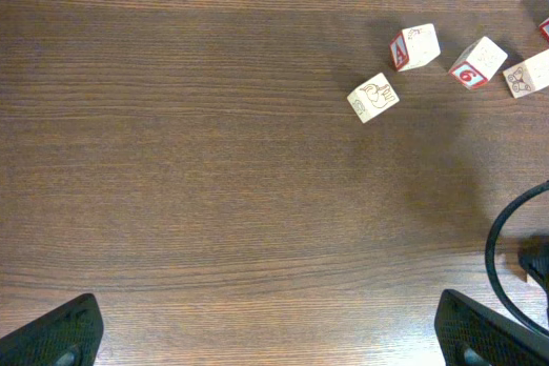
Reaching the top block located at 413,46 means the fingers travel 0.13m to the right, 0.05m up and 0.27m forward.
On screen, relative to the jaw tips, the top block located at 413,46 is higher.
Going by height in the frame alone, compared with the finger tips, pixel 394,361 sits lower.
